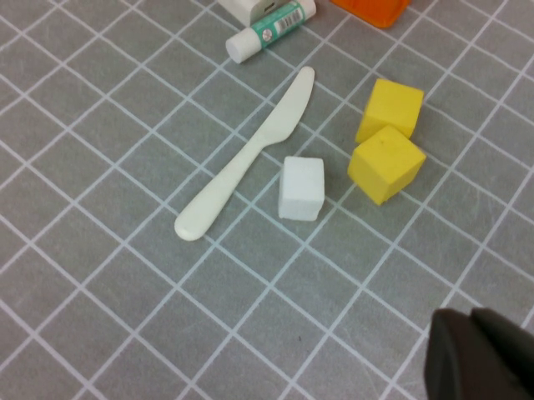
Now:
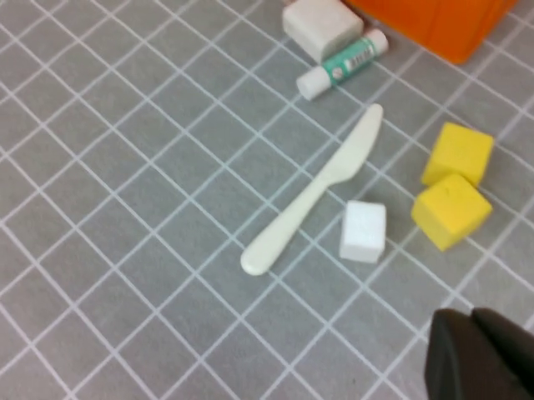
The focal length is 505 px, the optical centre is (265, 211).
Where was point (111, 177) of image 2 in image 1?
[23, 146]
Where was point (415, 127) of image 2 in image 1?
[347, 89]
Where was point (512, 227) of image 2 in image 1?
[444, 180]
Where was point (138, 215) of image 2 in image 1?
[56, 185]
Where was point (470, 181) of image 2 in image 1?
[403, 133]
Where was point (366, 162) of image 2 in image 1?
[301, 123]
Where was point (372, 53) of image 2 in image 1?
[301, 16]
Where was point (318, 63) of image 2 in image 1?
[247, 26]
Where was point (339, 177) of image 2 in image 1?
[274, 138]
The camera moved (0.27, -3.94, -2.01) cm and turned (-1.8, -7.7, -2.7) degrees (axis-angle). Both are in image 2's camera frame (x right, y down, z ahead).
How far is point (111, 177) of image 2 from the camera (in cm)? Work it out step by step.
Match in image 1: (23, 146)
Lens distortion: small
Corrected for the turn = (23, 146) rotated by (1.8, 7.7, 2.7) degrees = (104, 124)
Shift in y = 124 - 177 = -53 px
Pixels from centre = 124 - 211 = -87 px
Depth = (focal length * move down - pixels from centre * move ahead) / shift = (505 * (-3.94) - (-87) * (-2.01)) / (-53) = (-1989.7 - 174.87) / (-53) = -2164.57 / (-53) = 40.8 cm
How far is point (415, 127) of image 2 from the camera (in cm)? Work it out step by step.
Match in image 1: (347, 89)
Lens distortion: small
Corrected for the turn = (347, 89) rotated by (1.8, 7.7, 2.7) degrees = (426, 74)
Shift in y = 74 - 127 = -53 px
Pixels from centre = 74 - 211 = -137 px
Depth = (focal length * move down - pixels from centre * move ahead) / shift = (505 * (-3.94) - (-137) * (-2.01)) / (-53) = (-1989.7 - 275.37) / (-53) = -2265.07 / (-53) = 42.7 cm
